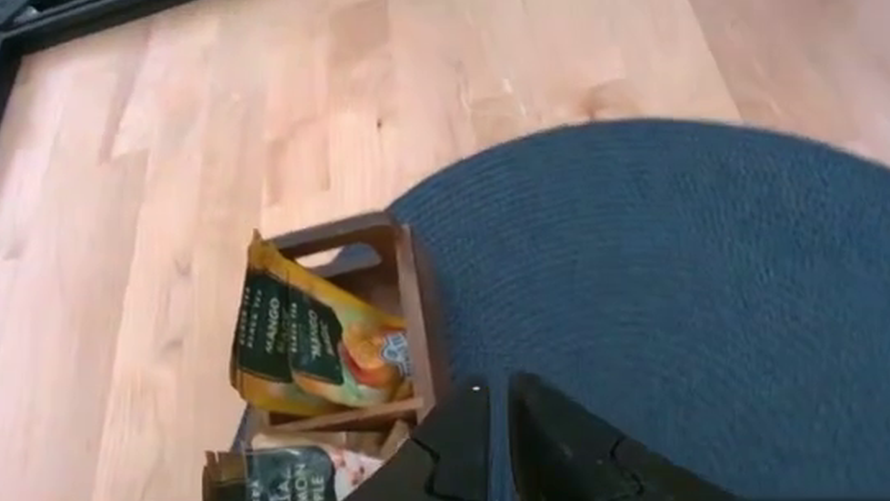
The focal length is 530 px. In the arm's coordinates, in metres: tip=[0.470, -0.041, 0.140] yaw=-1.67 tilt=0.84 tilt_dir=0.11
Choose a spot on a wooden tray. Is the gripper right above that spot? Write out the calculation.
Wooden tray: at (380, 265)
Spot straight below the gripper: (538, 478)
Error right in the image ≈ -0.064 m
Error up in the image ≈ 0.094 m
Image right, in the arm's axes = (cos(yaw), sin(yaw)) = (cos(-1.67), sin(-1.67)) = (-0.099, -0.995)
Image up, in the arm's axes = (-sin(yaw), cos(yaw)) = (0.995, -0.099)
Move = error right × image right + error up × image up = -0.064 × (-0.099, -0.995) + 0.094 × (0.995, -0.099) = (0.100, 0.054) m
Goal = tip + move = (0.470, -0.041) + (0.100, 0.054) = (0.570, 0.013) m
Distance to move = √(0.100² + 0.054²) = 0.114 m
Lined up (within 0.02 m)? 0.114 ≥ 0.02, so no
